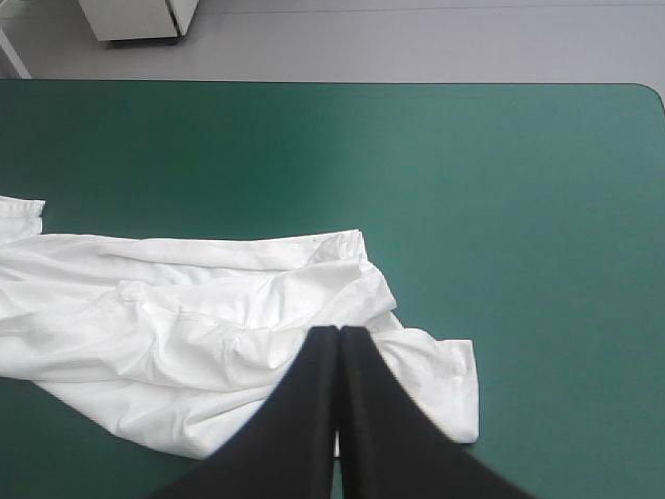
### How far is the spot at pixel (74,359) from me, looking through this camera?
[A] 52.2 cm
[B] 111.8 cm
A

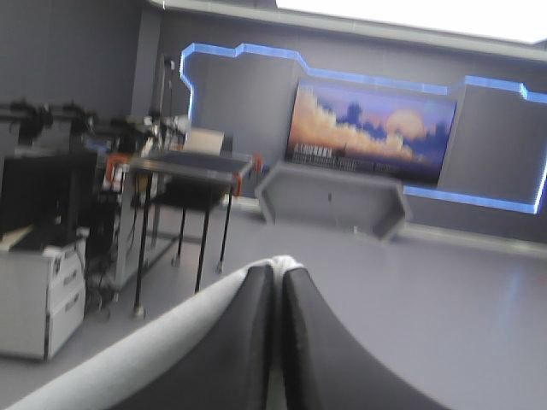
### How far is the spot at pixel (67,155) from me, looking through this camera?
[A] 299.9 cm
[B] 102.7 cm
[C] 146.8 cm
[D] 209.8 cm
D

